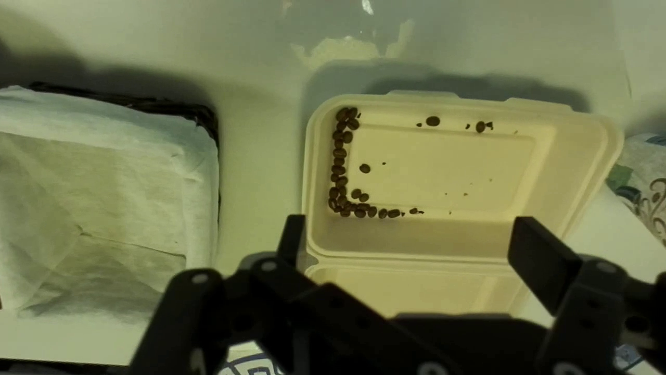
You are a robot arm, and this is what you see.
From the lens, the spot at pixel (254, 179) is about 34.3 cm away.
From the viewpoint of this photo, the spot at pixel (233, 62) is 28.9 cm away.
Seen from the camera, the spot at pixel (583, 151) lies at a depth of 31.2 cm.
Relative to the camera, the spot at pixel (470, 351) sits at a depth of 8.4 cm.
From the spot at pixel (188, 191) to the spot at pixel (233, 62) it is 10.6 cm.
From the lens, the spot at pixel (60, 170) is about 28.2 cm away.
Between the spot at pixel (456, 130) and the spot at pixel (583, 151), the distance is 10.3 cm.
Measured from the camera, the spot at pixel (456, 130) is 32.2 cm away.
